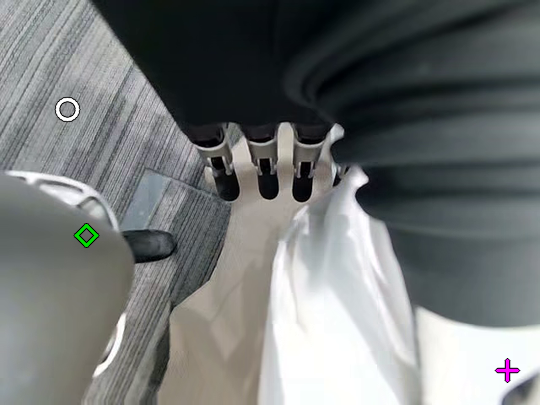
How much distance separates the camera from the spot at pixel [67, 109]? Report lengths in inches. 19.3
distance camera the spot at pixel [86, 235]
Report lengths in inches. 6.0
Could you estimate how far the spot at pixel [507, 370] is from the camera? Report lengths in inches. 3.3
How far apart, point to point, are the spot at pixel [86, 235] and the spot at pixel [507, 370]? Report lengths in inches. 8.1
